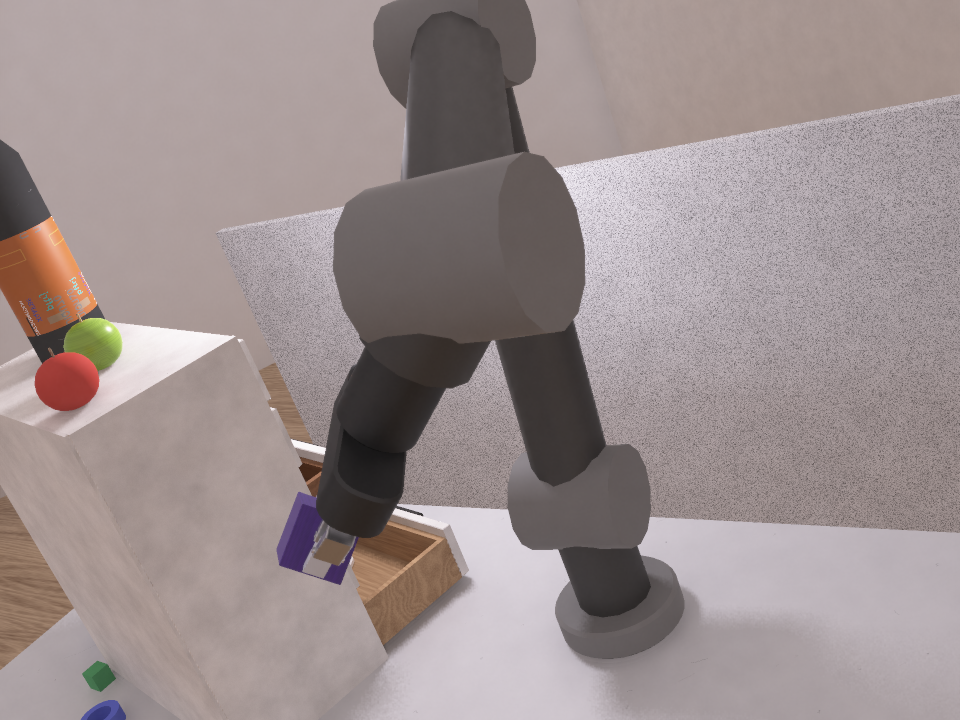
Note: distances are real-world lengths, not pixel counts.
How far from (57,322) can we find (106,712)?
499 millimetres

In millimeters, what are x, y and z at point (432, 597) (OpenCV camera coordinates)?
(-58, 292, 1335)

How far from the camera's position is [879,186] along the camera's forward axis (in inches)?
49.66

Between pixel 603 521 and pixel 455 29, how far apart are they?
19.12 inches

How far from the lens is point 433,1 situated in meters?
0.976

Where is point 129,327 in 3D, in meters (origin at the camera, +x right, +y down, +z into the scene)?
(-0.423, -0.039, 1.313)

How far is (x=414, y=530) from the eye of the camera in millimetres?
1385

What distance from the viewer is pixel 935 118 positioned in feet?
3.906

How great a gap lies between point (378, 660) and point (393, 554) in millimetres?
208

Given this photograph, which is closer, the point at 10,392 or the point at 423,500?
the point at 10,392

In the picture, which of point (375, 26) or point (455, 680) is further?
point (455, 680)

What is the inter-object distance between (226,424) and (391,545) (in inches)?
15.74

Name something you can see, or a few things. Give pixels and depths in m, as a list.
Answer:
- cube (98, 676): 1.429 m

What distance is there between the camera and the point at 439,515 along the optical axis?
154.2 cm

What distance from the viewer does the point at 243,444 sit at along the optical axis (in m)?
1.136

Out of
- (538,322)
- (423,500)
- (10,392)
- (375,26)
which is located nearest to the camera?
(538,322)

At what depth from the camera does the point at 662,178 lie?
4.613 feet

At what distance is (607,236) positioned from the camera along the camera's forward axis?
1.497 m
